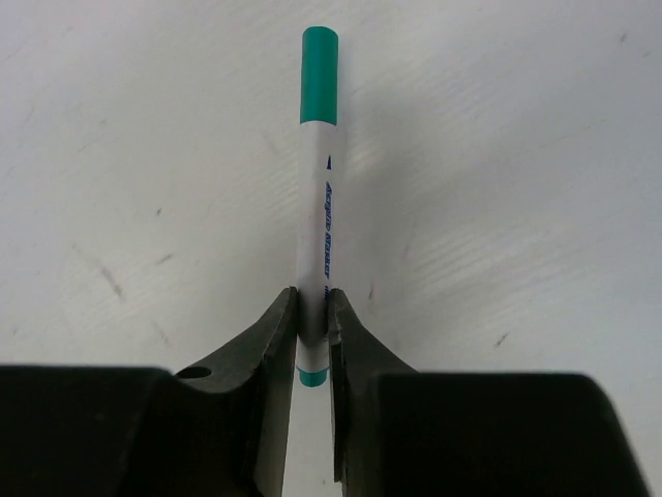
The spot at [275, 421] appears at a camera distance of 0.087 m.
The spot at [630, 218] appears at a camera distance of 0.158 m.
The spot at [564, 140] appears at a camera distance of 0.154 m.
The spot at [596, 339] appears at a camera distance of 0.172 m.
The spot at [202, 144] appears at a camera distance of 0.174 m.
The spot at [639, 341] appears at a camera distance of 0.170 m.
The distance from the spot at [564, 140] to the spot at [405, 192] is 0.063 m.
